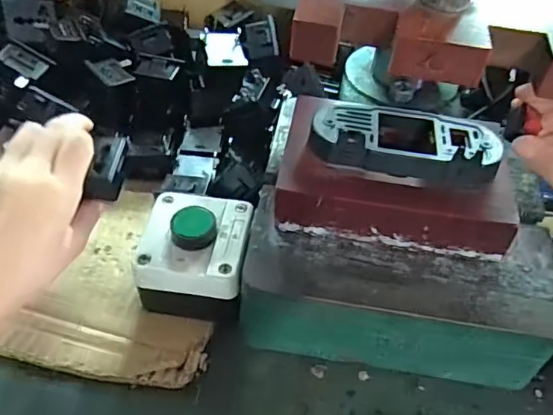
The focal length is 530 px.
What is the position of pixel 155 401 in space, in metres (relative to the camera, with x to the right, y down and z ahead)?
(-0.073, 0.118, 0.324)

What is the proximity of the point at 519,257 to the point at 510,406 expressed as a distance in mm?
94

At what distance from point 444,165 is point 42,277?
246mm

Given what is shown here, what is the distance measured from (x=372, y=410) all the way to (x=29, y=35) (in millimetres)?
407

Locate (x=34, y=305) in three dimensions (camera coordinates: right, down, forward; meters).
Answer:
(-0.161, 0.065, 0.355)

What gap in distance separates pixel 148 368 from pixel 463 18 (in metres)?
0.27

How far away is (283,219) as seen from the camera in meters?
0.33

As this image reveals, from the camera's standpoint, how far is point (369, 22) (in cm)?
26.3

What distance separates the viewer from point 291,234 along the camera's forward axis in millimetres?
337

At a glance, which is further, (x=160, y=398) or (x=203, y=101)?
(x=203, y=101)

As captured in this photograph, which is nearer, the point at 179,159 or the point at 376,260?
the point at 376,260

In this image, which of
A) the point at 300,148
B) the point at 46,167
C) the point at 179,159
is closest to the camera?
the point at 46,167

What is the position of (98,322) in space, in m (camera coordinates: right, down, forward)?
(-0.118, 0.076, 0.355)

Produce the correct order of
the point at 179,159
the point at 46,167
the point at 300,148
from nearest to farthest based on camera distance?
the point at 46,167
the point at 300,148
the point at 179,159

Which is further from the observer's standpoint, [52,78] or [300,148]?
[52,78]

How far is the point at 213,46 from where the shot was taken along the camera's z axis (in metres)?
0.45

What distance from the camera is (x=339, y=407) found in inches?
13.07

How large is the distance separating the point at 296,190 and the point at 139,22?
9.96 inches

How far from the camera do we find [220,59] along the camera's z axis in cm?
44.2

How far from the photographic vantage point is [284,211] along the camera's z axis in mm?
324

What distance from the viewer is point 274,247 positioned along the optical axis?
0.33 m

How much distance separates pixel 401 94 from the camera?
17.15 inches

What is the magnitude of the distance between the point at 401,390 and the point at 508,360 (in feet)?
0.22
